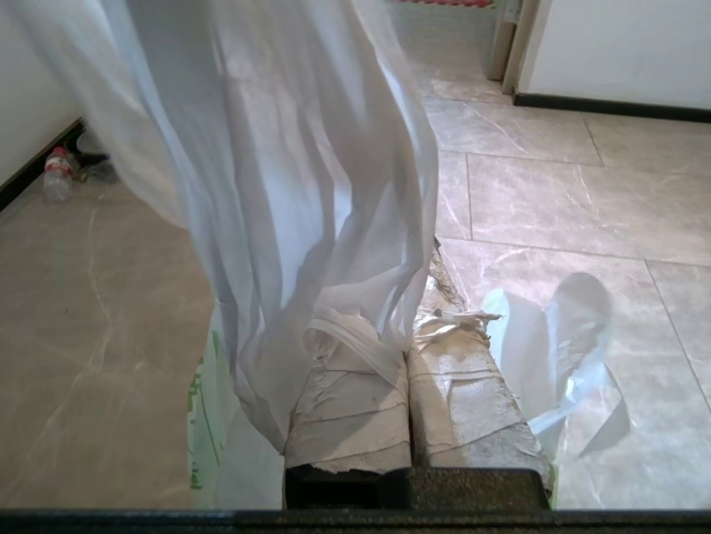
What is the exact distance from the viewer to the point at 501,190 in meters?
1.309

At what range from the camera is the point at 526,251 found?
3.699 feet

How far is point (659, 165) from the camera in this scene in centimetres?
143.9

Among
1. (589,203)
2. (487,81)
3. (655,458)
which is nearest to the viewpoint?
(655,458)

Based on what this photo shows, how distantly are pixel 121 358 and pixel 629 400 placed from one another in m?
0.919

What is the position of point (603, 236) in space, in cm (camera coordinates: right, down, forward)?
(60.9, -7.5, 118.6)

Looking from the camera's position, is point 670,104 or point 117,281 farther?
point 670,104

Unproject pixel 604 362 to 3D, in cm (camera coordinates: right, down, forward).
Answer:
(47.0, 18.0, 91.0)

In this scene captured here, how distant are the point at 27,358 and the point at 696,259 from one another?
144.1 cm

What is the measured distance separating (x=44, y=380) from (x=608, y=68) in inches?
70.06

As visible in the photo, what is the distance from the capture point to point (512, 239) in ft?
3.798

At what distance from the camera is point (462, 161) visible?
141.2cm

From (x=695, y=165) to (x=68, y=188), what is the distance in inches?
70.09

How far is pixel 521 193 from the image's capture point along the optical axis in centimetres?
130.0

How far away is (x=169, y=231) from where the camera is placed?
3.721 ft

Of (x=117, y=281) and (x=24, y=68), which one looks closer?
(x=117, y=281)

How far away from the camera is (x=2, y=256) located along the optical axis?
3.444 ft

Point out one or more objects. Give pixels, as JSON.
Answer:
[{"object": "thin white trash bag", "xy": [286, 186]}]
